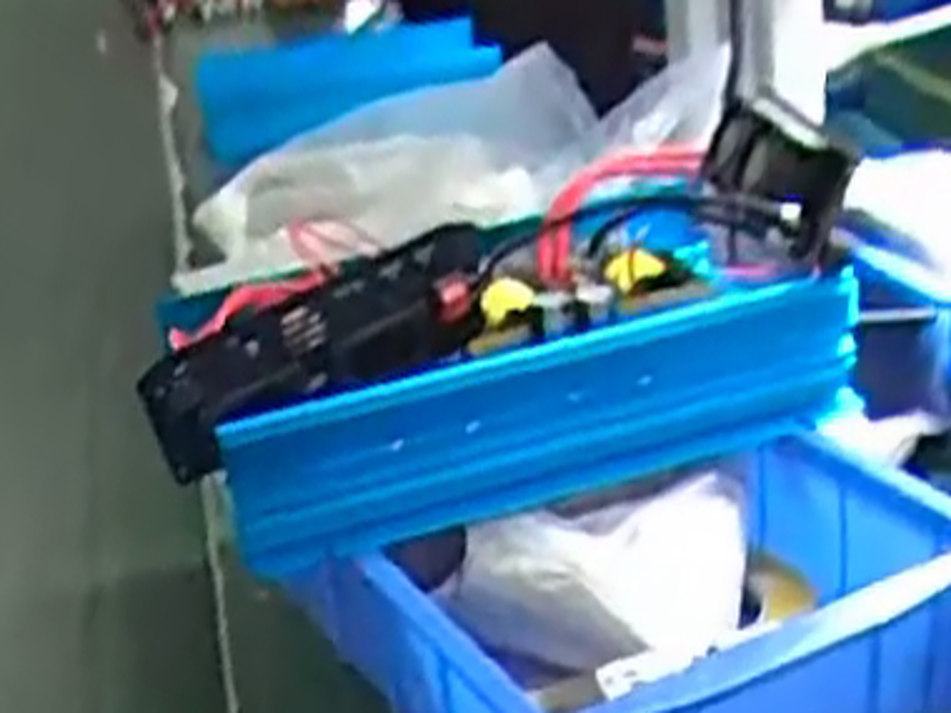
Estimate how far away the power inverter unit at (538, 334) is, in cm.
67.4
